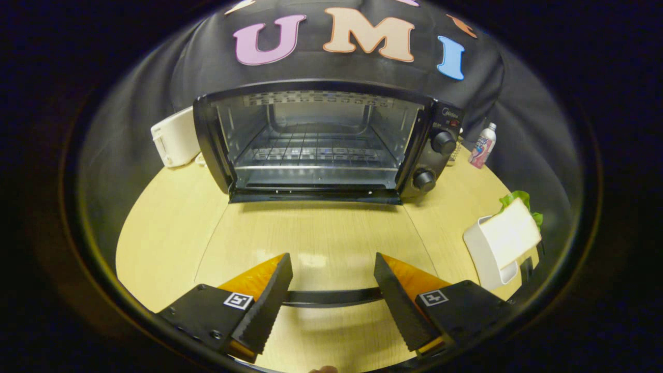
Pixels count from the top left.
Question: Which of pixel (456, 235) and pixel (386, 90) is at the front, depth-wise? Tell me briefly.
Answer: Pixel (386, 90), I think.

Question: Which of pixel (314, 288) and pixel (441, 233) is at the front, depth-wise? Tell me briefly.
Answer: Pixel (314, 288), I think.

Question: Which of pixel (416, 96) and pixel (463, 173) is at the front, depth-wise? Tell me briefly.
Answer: Pixel (416, 96), I think.

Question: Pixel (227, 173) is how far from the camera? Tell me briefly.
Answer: Roughly 19.6 cm from the viewpoint.

